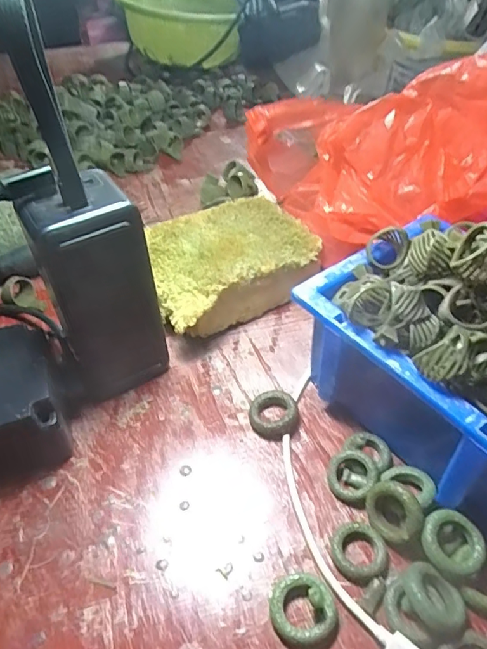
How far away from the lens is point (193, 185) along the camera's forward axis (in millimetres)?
541

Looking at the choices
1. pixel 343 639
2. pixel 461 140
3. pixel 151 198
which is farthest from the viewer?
pixel 151 198

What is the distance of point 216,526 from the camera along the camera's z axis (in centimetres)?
26.7

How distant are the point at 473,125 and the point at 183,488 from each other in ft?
0.96

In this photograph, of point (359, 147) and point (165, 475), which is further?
point (359, 147)

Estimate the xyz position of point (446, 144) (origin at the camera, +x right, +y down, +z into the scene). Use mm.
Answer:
(137, -122, 338)

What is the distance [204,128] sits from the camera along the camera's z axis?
25.33 inches

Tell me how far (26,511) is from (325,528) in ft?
0.54

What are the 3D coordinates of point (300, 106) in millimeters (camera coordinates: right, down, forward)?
(46, -175, 400)

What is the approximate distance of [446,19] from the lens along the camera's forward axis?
0.61 m

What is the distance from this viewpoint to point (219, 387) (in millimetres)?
335

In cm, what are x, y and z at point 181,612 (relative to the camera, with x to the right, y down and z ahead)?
(-3.0, 13.8, 23.9)

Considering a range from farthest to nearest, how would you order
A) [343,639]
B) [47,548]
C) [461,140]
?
[461,140], [47,548], [343,639]

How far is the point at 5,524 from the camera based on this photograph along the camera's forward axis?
272 millimetres

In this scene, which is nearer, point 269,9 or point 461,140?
point 461,140

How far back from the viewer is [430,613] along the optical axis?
0.722ft

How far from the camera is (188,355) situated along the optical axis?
35.6cm

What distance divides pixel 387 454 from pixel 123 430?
0.525ft

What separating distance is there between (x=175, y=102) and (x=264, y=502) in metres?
0.55

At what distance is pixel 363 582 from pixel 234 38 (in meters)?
0.80

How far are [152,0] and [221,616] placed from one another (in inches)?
36.45

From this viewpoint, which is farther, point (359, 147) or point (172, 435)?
point (359, 147)

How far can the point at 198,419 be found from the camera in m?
0.32
